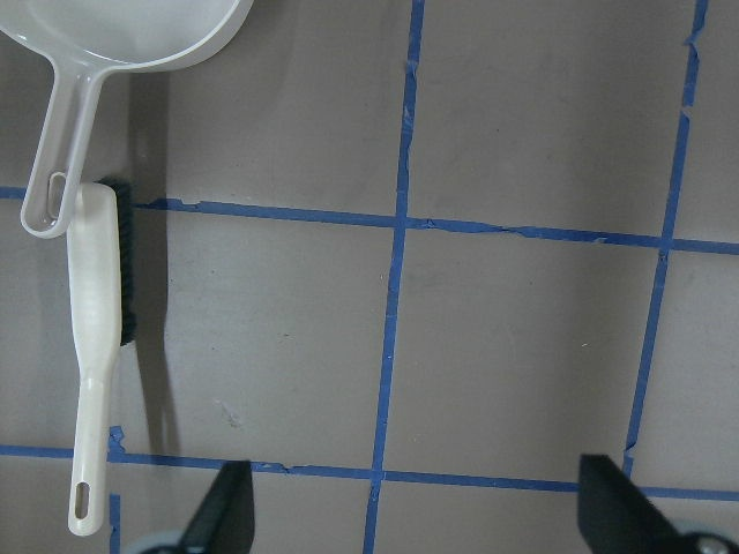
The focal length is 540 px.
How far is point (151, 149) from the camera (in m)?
0.460
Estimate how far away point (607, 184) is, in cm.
47.1
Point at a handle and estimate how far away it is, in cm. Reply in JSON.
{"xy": [47, 210], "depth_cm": 38.3}
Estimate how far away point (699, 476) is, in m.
0.518
